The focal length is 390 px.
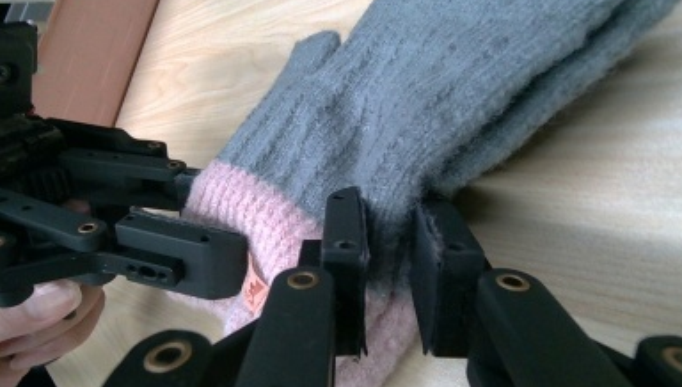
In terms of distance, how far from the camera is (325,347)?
0.168 feet

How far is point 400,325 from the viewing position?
9.6 cm

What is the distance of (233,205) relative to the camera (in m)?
0.116

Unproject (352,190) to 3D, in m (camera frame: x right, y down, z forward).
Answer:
(0.003, -0.001, 0.095)

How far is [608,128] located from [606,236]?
0.093ft

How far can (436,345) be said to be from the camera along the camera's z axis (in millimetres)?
75

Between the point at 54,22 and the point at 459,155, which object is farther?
the point at 54,22

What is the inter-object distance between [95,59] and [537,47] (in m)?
0.397

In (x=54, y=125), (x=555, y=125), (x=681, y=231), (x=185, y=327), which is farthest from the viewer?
(x=185, y=327)

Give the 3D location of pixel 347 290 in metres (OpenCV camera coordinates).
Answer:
(0.001, 0.018, 0.071)

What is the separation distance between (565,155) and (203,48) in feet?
0.870

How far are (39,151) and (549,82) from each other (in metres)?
0.178

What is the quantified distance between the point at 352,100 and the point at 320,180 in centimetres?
2.5

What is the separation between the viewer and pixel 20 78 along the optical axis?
153mm

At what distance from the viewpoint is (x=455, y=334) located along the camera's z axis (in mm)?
73

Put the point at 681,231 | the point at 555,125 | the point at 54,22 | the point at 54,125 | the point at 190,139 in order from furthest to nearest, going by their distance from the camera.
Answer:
the point at 54,22, the point at 190,139, the point at 54,125, the point at 555,125, the point at 681,231

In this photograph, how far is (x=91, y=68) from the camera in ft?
1.163

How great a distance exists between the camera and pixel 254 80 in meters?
0.224

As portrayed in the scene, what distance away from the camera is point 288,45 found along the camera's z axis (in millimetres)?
210

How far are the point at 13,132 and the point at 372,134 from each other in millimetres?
147

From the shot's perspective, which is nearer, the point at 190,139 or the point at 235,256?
the point at 235,256

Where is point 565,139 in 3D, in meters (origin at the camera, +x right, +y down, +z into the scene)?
(0.061, -0.015, 0.104)

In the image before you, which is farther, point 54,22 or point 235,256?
point 54,22
